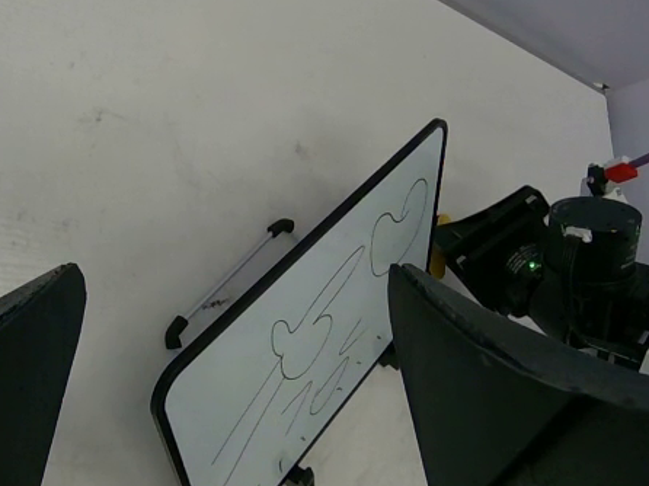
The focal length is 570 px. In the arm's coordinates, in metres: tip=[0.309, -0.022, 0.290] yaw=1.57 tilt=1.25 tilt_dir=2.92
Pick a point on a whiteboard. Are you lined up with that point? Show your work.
Whiteboard: pixel (248, 397)
Going straight down, the gripper lands at: (16, 338)
Gap right in the image ≈ 0.111 m
Gap up in the image ≈ -0.034 m
Image right, in the arm's axes = (cos(yaw), sin(yaw)) = (cos(1.57), sin(1.57)) = (0.001, 1.000)
Image up, in the arm's axes = (-sin(yaw), cos(yaw)) = (-1.000, 0.001)
Move = gap right × image right + gap up × image up = 0.111 × (0.001, 1.000) + (-0.034) × (-1.000, 0.001) = (0.034, 0.111) m
Target = tip + move = (0.309, -0.022) + (0.034, 0.111) = (0.343, 0.089) m
Distance to move = √(0.034² + 0.111²) = 0.116 m
Lined up (within 0.02 m)? 0.116 ≥ 0.02, so no
